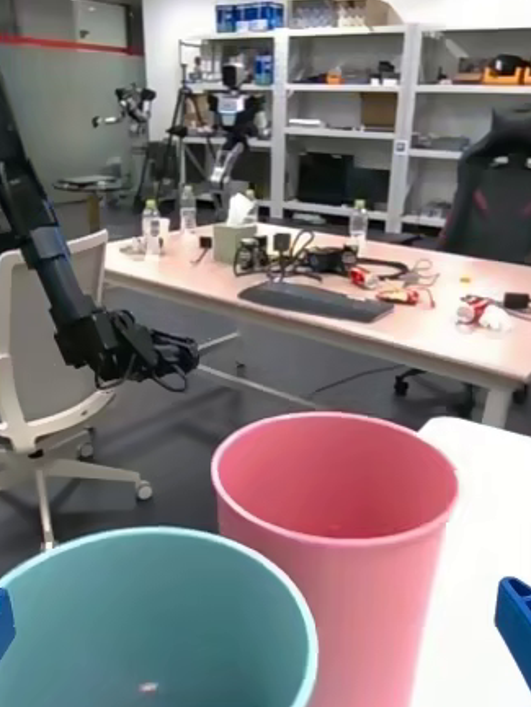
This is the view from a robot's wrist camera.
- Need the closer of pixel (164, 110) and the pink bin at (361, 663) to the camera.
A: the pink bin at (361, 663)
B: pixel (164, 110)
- A: the pink bin at (361, 663)
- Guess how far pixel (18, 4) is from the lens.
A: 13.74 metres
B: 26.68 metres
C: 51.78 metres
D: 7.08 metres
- D: 7.08 metres
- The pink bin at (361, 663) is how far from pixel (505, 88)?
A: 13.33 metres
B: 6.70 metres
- B: 6.70 metres
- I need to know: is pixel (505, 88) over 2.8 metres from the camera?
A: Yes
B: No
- A: Yes
